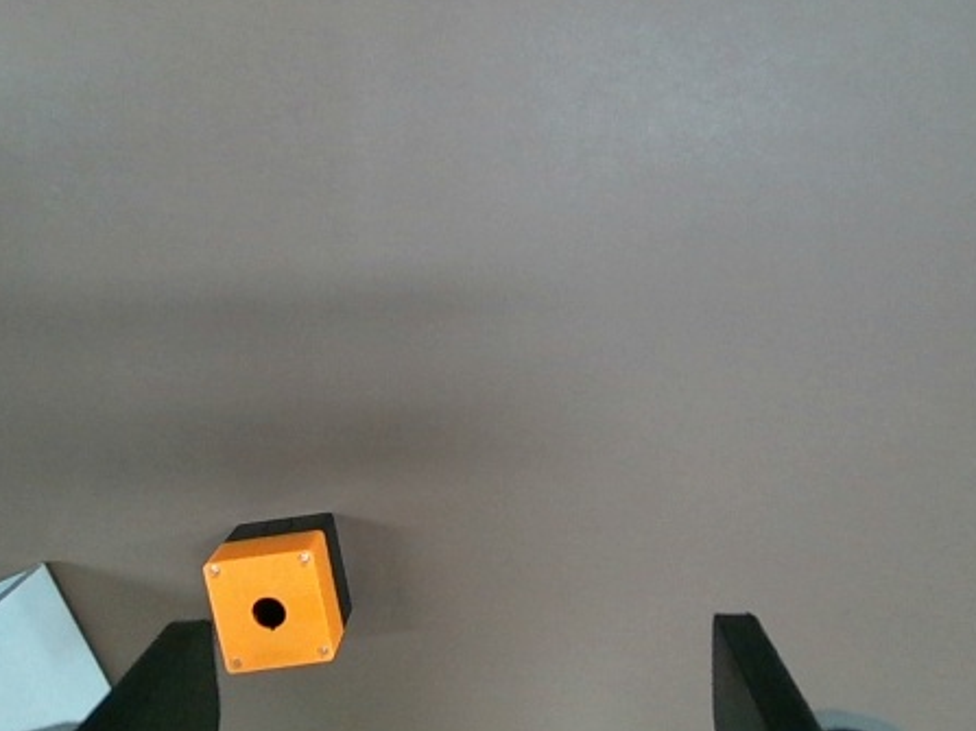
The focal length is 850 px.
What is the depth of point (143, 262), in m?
0.559
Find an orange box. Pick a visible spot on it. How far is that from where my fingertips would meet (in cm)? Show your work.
Where the fingertips would meet: at (464, 629), depth ≈ 16.4 cm
Orange box: at (276, 579), depth ≈ 53.2 cm
Forward = object depth - fingertip depth = 53.2 - 16.4 = 36.8 cm
Right of the fingertips ≈ -14.3 cm
Down from the fingertips ≈ 10.3 cm
Straight-line distance = sqrt(forward^2 + right^2 + down^2) = sqrt(36.8^2 + (-14.3)^2 + 10.3^2) = 40.8 cm
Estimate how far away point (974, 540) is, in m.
0.589
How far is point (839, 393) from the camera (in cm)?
57.2
